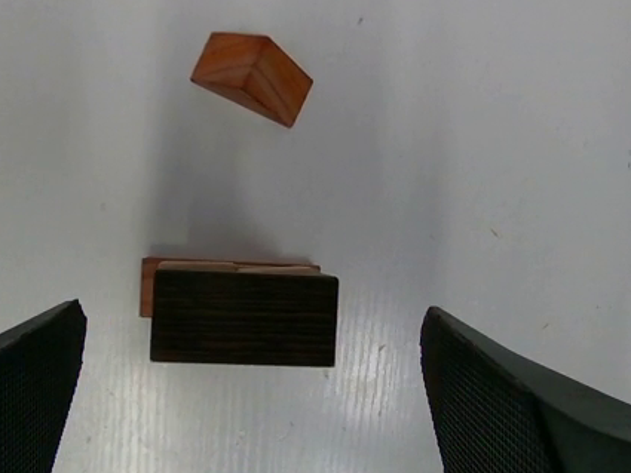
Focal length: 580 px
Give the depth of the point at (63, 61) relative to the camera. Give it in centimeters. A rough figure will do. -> Looking through the camera, the point at (63, 61) is about 29 centimeters away.
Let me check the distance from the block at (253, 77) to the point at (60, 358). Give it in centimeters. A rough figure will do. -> Between the block at (253, 77) and the point at (60, 358), the distance is 19 centimeters.
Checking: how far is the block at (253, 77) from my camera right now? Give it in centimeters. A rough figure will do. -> From where the picture was taken, the block at (253, 77) is about 28 centimeters away.
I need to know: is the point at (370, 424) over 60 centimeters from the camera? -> No
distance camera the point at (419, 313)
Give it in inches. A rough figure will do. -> Along the camera's viewing axis, the point at (419, 313) is 13 inches out.
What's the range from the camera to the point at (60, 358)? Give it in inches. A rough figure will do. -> The z-distance from the camera to the point at (60, 358) is 5 inches.
